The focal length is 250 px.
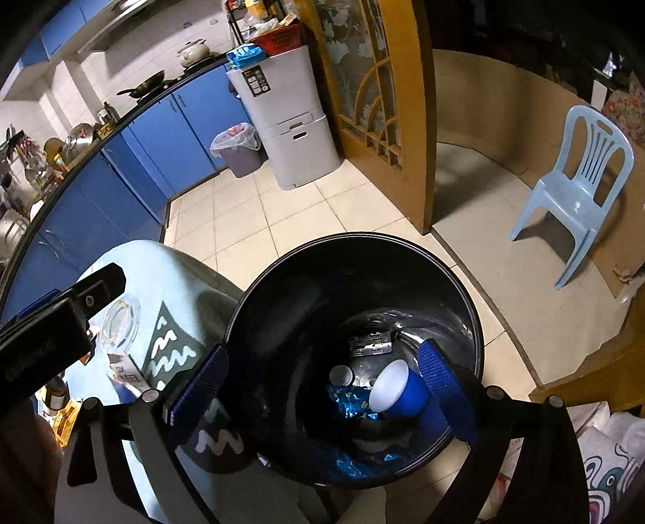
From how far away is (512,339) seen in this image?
57.7cm

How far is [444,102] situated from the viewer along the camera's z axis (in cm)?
103.2

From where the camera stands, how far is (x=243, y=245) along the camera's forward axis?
109.8 centimetres

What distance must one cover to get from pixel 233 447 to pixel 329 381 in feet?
0.831

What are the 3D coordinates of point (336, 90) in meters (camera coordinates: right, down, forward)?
(0.065, -0.827, 0.888)

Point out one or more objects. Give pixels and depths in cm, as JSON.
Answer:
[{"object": "blue cup", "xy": [397, 389], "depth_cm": 30.1}]

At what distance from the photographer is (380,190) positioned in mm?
1066

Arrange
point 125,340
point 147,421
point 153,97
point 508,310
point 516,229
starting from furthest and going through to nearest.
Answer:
point 153,97
point 516,229
point 508,310
point 125,340
point 147,421

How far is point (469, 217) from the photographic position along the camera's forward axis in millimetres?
833

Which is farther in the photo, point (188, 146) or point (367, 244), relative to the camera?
point (188, 146)

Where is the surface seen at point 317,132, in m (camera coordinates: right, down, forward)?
(-0.023, -0.681, 1.042)

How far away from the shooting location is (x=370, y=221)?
0.986 m

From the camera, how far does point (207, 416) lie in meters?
0.145

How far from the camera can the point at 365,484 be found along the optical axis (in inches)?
4.27

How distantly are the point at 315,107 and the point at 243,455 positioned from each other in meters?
1.207

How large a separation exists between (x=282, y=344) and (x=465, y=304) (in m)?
0.209

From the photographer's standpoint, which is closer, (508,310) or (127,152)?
(508,310)

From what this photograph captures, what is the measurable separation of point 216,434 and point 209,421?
0.45 inches
